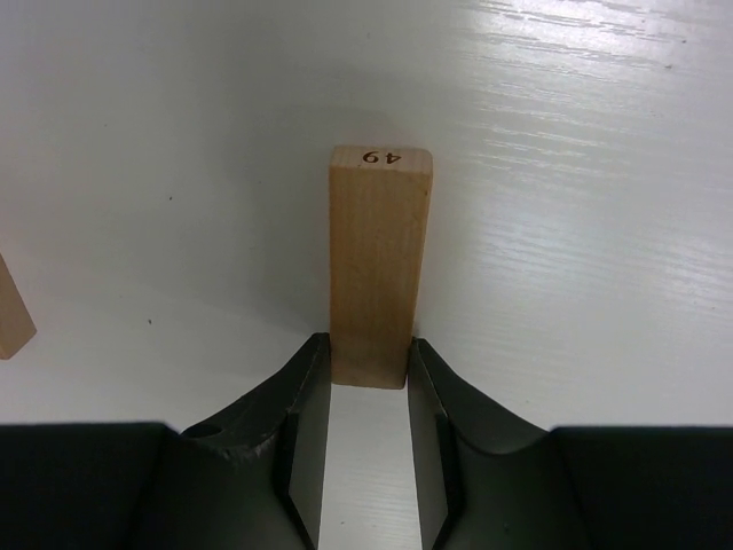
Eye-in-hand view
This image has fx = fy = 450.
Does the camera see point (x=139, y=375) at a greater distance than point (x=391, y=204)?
Yes.
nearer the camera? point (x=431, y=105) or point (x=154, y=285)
point (x=431, y=105)
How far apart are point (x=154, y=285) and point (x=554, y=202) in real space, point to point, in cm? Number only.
12.4
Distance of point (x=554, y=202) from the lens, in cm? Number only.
12.0
